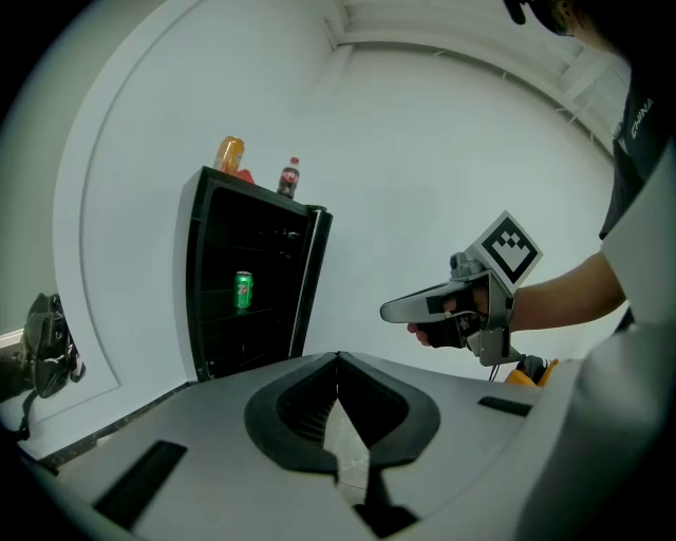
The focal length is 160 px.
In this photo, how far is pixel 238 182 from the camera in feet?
0.99

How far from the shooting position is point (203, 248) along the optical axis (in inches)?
11.32

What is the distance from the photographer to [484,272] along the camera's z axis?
12.7 centimetres

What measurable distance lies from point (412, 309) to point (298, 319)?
0.52 metres

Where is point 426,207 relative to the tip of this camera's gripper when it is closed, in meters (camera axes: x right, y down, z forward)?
(0.419, -0.360, 0.581)

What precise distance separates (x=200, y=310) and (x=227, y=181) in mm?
302

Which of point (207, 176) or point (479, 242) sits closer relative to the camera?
point (479, 242)

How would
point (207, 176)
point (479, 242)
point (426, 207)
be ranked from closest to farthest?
point (479, 242) < point (207, 176) < point (426, 207)

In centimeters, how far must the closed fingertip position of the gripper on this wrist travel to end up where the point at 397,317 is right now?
7.5

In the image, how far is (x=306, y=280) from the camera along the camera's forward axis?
57.2 centimetres

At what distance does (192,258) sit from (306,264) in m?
0.35

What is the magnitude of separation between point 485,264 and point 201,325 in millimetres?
535

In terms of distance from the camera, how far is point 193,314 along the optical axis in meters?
0.29

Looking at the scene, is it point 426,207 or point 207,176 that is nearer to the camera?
point 207,176

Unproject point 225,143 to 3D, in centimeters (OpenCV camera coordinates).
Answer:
(-28.8, -32.5, 29.0)

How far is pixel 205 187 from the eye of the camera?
248 mm

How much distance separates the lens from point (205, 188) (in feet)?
0.82

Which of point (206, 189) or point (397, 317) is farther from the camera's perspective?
point (206, 189)

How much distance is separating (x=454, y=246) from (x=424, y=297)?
71.0cm

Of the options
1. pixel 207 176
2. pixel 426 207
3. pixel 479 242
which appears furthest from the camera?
pixel 426 207

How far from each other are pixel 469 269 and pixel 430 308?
0.214 ft

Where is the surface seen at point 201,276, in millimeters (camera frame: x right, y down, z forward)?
(-310, 13, 295)

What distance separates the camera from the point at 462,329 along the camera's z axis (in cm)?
17.4

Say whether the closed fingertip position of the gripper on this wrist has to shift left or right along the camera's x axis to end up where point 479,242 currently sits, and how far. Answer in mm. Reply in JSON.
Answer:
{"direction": "right", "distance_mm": 132}

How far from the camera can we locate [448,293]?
145 mm

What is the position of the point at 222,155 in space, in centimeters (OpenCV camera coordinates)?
(-29.1, -28.8, 29.5)
